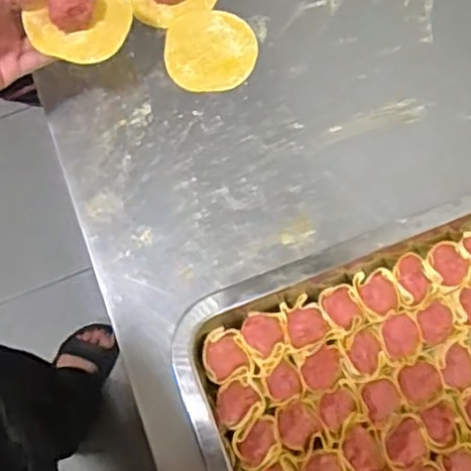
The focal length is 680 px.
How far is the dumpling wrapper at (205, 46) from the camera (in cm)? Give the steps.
Edges: (163, 53), (258, 52)
Physical size ~ 8.5 cm
Apparent size = sqrt((258 - 163)**2 + (53 - 52)**2) = 95 px
Distance = focal length * physical size / apparent size = 680 * 8.5 / 95 = 60.8 cm
